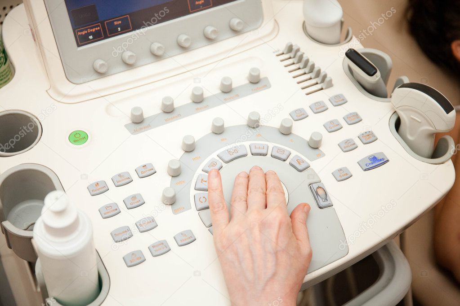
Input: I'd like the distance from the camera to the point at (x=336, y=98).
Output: Approximately 0.814 meters.
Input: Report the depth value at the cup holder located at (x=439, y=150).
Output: Approximately 0.797 meters.
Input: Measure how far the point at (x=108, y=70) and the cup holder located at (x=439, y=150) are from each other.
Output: Approximately 0.406 meters.
